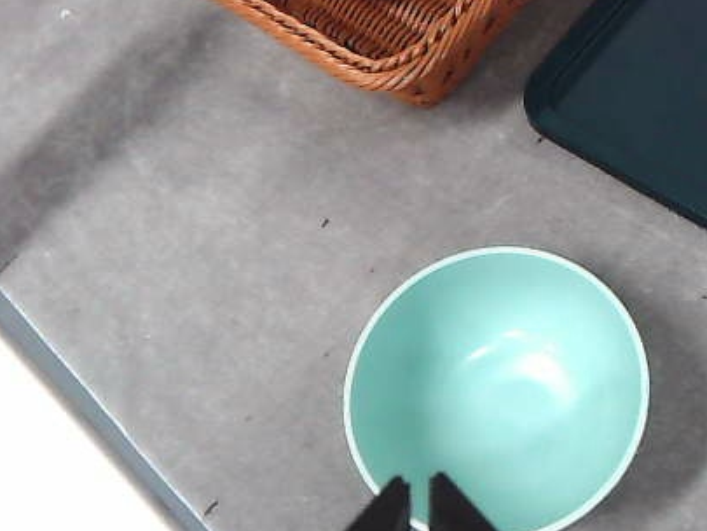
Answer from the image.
> please estimate depth for the spot at pixel (487, 243)
Measure in cm. Leave out the unit.
39
> Camera-to-spot at pixel (91, 479) range in cm? Leave out the unit.
41
> Guess how far the spot at pixel (657, 498) is from the lens. Measure in cm. Leave out the unit.
31
> How much distance separates the camera from the spot at pixel (248, 451) in cm? Leave out the unit.
39
> Going by depth from the camera, is the spot at pixel (624, 156) the nearer one relative to the spot at pixel (323, 187)?
yes
> What is the distance between the camera and the spot at pixel (618, 77) in cm? Leave out the unit.
40
> Distance of the spot at pixel (657, 498) relative to the spot at pixel (248, 451) in cm? Leave out the unit.
19
> How distant is the spot at pixel (487, 243) from the spot at pixel (91, 479) in cm? Leave out the unit.
24
